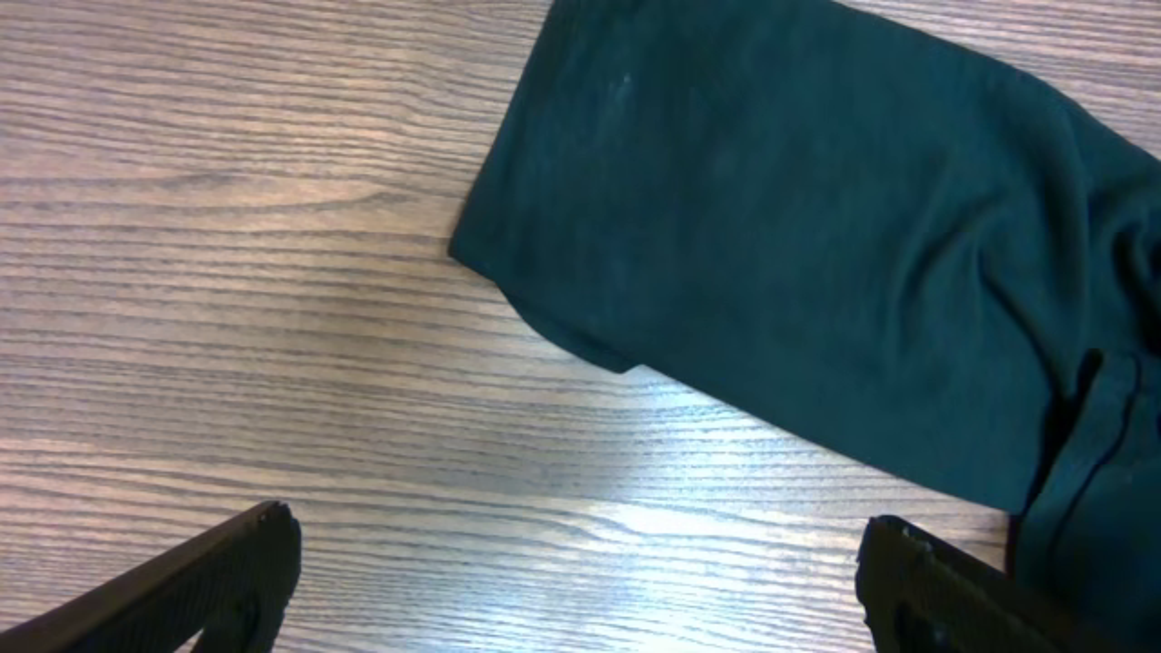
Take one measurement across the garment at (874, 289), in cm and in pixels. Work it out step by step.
Real size ≈ 18.0 cm
Edge pixels: (800, 434), (992, 60)
Size in the image = √((992 - 800)² + (434 - 60)²) = 420 px
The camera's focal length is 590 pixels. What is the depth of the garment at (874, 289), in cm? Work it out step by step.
Depth = focal length × real size / size in the image = 590 × 18.0 / 420 = 25.3 cm
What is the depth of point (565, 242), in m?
0.248
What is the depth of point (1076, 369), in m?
0.258
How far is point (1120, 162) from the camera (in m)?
0.253
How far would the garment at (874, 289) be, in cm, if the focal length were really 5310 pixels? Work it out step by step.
Depth = focal length × real size / size in the image = 5310 × 18.0 / 420 = 227.6 cm
